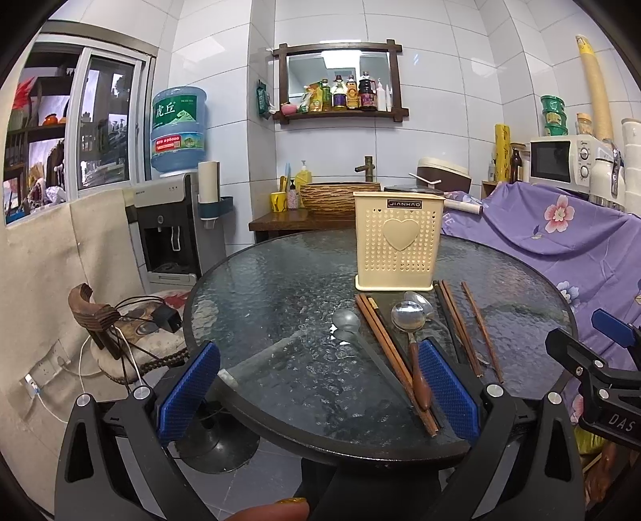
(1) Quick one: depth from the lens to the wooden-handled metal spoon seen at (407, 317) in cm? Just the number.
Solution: 29.2
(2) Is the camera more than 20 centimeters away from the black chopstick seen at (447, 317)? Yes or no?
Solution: Yes.
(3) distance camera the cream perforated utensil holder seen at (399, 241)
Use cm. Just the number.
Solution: 36.2
